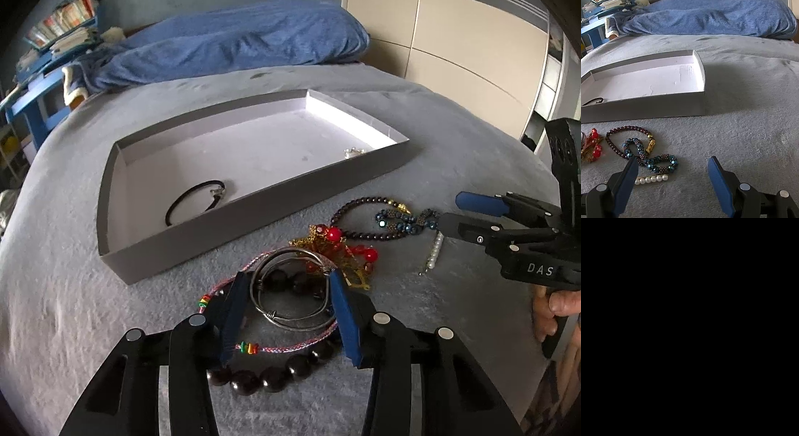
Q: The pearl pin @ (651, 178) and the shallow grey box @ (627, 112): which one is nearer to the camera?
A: The pearl pin
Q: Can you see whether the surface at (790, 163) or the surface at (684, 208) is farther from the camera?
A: The surface at (790, 163)
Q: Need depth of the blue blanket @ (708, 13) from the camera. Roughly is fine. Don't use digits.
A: Seventy-seven centimetres
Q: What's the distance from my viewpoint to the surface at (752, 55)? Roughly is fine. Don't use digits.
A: Forty centimetres
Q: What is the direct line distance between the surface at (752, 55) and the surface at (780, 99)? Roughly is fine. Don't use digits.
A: Twenty-five centimetres
